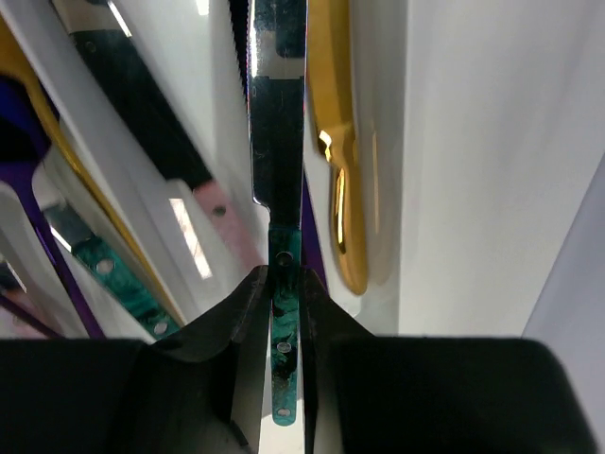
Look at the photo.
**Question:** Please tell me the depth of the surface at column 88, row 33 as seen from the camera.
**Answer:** The surface at column 88, row 33 sits 106 millimeters from the camera.

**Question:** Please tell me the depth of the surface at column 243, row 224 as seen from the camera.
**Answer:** The surface at column 243, row 224 sits 170 millimeters from the camera.

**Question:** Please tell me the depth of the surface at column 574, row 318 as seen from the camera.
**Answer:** The surface at column 574, row 318 sits 368 millimeters from the camera.

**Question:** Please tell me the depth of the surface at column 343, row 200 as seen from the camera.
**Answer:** The surface at column 343, row 200 sits 181 millimeters from the camera.

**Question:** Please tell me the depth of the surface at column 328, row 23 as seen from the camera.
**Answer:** The surface at column 328, row 23 sits 133 millimeters from the camera.

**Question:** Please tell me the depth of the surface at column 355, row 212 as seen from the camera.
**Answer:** The surface at column 355, row 212 sits 188 millimeters from the camera.

